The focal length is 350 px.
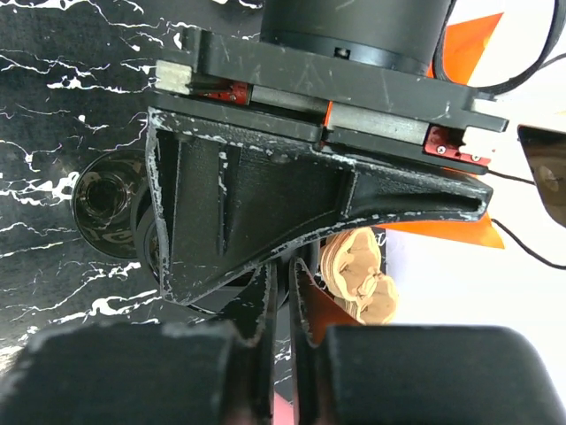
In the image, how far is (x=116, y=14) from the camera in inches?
13.05

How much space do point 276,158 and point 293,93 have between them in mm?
21

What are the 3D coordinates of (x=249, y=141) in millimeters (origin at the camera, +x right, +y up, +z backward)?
(-10, 21, -97)

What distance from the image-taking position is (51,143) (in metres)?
0.311

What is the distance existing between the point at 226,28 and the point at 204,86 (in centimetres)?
37.0

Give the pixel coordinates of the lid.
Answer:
(149, 256)

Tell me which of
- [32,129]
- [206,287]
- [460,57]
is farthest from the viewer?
[32,129]

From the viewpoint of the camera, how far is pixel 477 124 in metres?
0.087

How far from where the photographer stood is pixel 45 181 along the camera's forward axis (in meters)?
0.312

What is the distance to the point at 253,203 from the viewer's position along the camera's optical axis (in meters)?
0.118

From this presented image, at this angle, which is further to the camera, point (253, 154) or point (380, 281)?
point (380, 281)

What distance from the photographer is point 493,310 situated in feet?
1.882

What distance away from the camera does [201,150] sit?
0.365 ft

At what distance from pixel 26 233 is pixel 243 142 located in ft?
1.008

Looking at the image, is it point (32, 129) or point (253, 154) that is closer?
point (253, 154)

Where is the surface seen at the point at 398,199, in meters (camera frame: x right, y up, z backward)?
(0.033, 0.005, -0.103)

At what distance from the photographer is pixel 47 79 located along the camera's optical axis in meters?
0.303

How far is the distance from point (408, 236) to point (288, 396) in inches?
14.16
